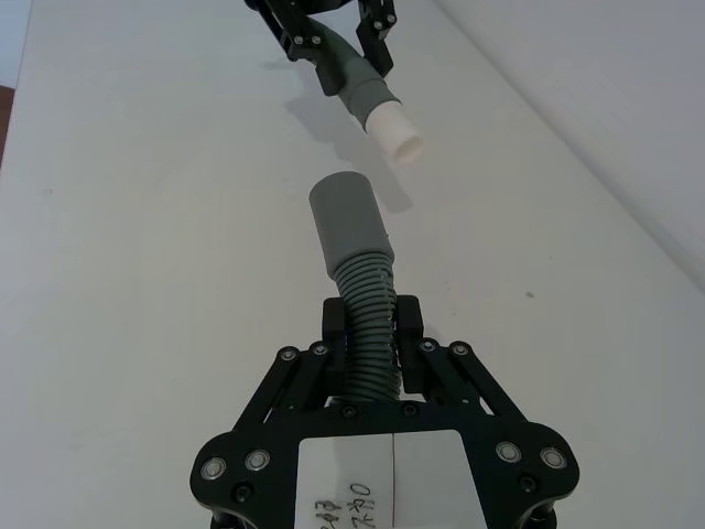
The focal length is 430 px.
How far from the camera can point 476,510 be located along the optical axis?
95mm

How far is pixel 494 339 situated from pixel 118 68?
388mm

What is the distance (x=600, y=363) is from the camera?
260 millimetres

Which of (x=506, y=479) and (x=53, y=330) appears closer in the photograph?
(x=506, y=479)

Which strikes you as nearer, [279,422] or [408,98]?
[279,422]

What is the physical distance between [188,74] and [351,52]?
0.214 m

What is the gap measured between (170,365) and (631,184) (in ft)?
1.271

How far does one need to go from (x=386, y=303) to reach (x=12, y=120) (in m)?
0.340

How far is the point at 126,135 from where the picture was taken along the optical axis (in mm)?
332

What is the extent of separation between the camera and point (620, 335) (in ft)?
0.898

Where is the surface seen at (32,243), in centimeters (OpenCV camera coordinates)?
(-19.7, -1.3, 26.2)

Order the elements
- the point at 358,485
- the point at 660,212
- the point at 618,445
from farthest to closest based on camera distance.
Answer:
1. the point at 660,212
2. the point at 618,445
3. the point at 358,485

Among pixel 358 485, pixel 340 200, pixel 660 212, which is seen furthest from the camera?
pixel 660 212

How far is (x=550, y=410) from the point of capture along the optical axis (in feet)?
0.776

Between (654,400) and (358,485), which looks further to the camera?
(654,400)

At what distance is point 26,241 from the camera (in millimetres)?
262

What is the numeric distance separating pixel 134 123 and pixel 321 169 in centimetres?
15.3

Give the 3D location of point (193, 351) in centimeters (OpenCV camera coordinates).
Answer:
(-8.7, 4.7, 23.3)

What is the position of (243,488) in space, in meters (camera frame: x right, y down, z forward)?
(-0.027, 0.054, 0.103)

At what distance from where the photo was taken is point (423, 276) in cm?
28.3

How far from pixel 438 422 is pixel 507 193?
269mm

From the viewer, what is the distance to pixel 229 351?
23.6 cm

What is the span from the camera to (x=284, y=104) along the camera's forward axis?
379 millimetres
